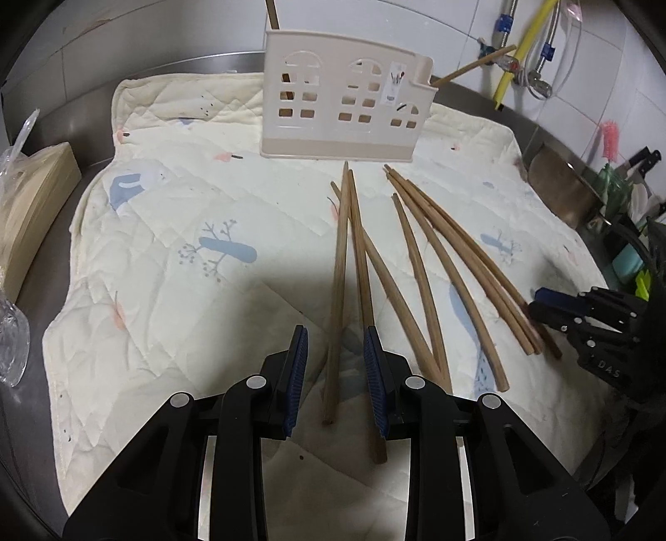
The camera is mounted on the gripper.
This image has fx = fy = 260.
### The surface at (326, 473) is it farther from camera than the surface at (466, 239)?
No.

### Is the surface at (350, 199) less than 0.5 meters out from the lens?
Yes.

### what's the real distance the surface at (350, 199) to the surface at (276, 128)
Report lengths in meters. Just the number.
0.111

